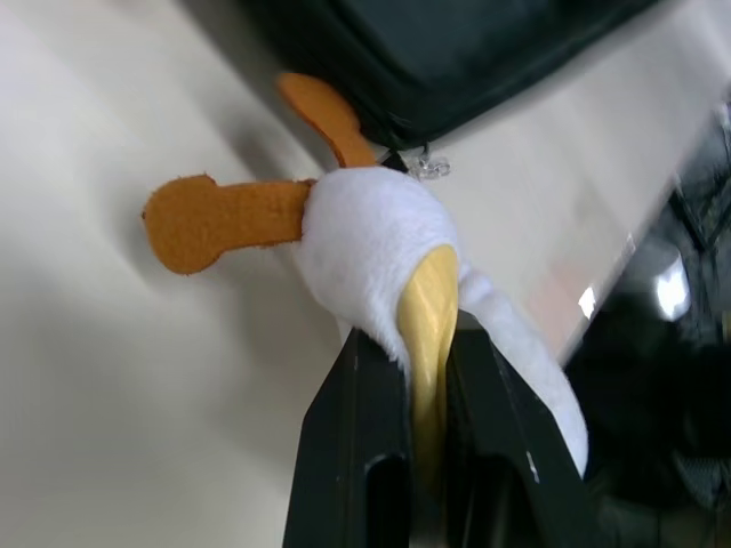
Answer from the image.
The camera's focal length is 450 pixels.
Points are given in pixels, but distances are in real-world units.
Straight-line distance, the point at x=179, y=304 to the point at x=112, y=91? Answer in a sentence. It comes to 6.2 cm.
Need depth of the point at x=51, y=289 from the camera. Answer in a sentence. It's about 10.5 cm away.
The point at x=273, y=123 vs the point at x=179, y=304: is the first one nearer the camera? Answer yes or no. no
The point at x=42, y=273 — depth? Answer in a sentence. It's about 10.5 cm away.
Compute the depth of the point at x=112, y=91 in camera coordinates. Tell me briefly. 12.1 cm or so.
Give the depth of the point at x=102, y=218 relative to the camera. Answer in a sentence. I'd say 11.2 cm.
